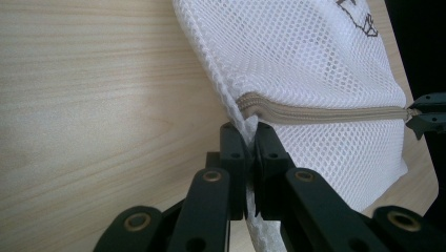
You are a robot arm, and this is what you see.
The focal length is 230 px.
What is the distance between the camera and the closed zipper located at [325, 113]?
a. 10.3 centimeters
b. 18.4 centimeters
Answer: b. 18.4 centimeters
Quick one: the point at [293, 176] or the point at [338, 53], which is farther out from the camera?
a. the point at [293, 176]
b. the point at [338, 53]
Answer: b. the point at [338, 53]
delta depth the point at [437, 132] vs the point at [285, 198]?
a. 18.3 centimeters
b. 28.9 centimeters
c. 11.5 centimeters
d. 7.3 centimeters
Answer: c. 11.5 centimeters
Compare the depth of the point at [393, 122] and the point at [25, 130]. Which is farther?
a. the point at [25, 130]
b. the point at [393, 122]
Answer: b. the point at [393, 122]
Tell me how far into the scene the point at [231, 113] sits, measured from the camera.
a. 40.9 centimeters
b. 11.0 centimeters
c. 21.2 centimeters
Answer: b. 11.0 centimeters
Using depth, how far is the closed zipper located at [325, 113] from the point at [393, 122]?
a. 5.4 centimeters
b. 8.8 centimeters
Answer: b. 8.8 centimeters
